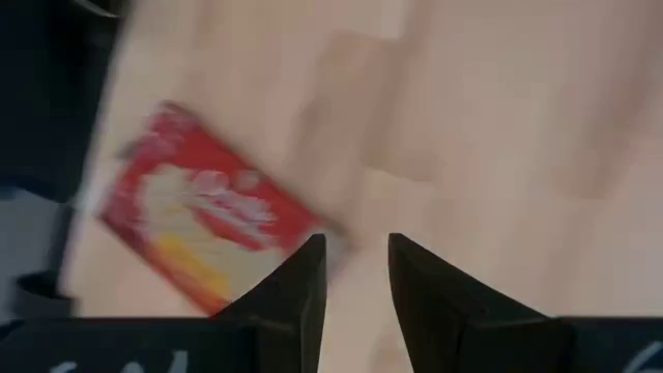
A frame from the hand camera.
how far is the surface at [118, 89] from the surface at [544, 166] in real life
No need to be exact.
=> 30 cm
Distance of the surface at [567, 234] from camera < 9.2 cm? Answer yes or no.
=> No
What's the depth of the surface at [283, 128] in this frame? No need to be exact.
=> 23 cm
